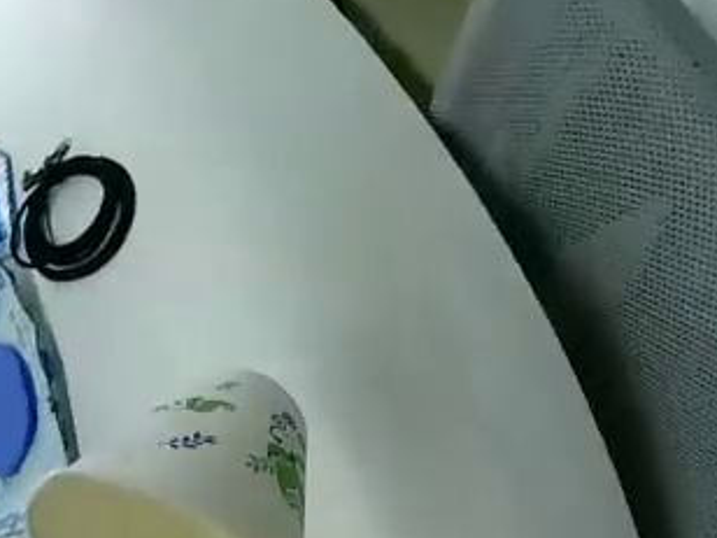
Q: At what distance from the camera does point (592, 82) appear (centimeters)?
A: ~20.6 centimeters
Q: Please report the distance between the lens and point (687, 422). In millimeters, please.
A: ~207 millimeters
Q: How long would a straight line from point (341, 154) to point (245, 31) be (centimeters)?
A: ~16.1 centimeters
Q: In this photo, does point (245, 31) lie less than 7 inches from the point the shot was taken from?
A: no
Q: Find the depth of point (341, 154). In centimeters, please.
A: ~32.1 centimeters
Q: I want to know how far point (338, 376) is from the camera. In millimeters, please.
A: ~275 millimeters
